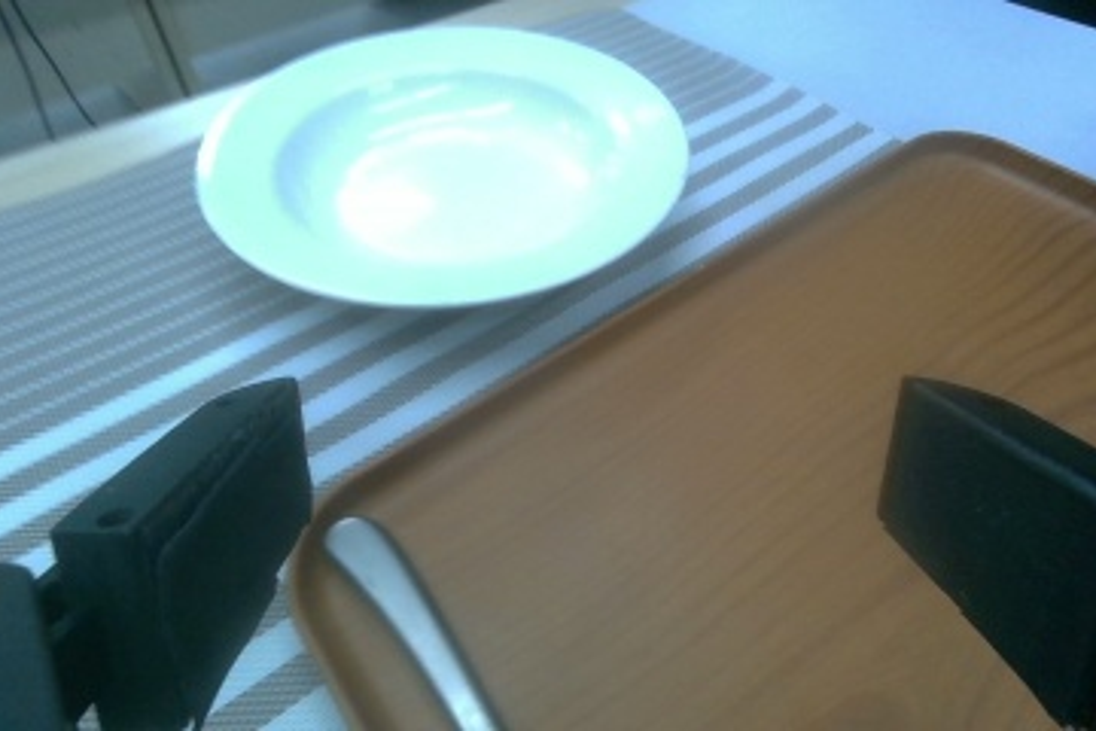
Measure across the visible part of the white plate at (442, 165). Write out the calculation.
Actual span ≈ 20.5 cm
Opposite edges: (199, 167), (683, 167)
Apparent span = 683 - 199 = 484 px
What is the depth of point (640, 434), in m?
0.23
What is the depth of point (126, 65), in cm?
119.3
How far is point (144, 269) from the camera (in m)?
0.29
